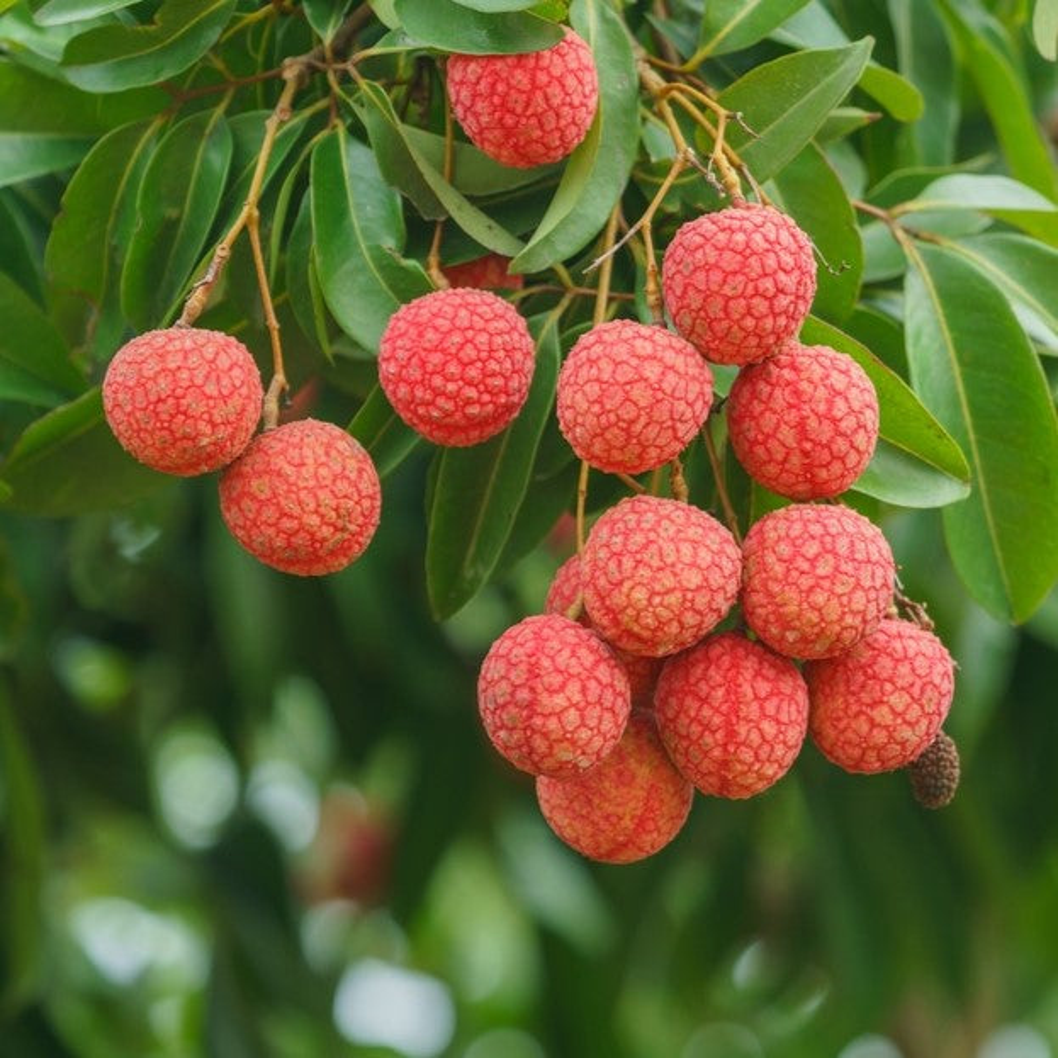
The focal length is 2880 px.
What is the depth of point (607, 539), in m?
0.575
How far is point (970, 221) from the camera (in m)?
0.712
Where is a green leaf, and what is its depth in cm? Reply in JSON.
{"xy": [484, 489], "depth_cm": 65.3}
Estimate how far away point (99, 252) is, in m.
0.684
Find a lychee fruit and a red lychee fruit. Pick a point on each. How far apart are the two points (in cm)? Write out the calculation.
Lychee fruit: pixel (552, 697), depth ≈ 56.9 cm
Red lychee fruit: pixel (731, 714), depth ≈ 57.4 cm
Gap in the image plane ≈ 3.6 cm
Depth gap = 57.4 − 56.9 = 0.5 cm
Straight-line distance = √(gap in the image plane² + depth gap²) = √(3.6² + 0.5²) = 3.6 cm
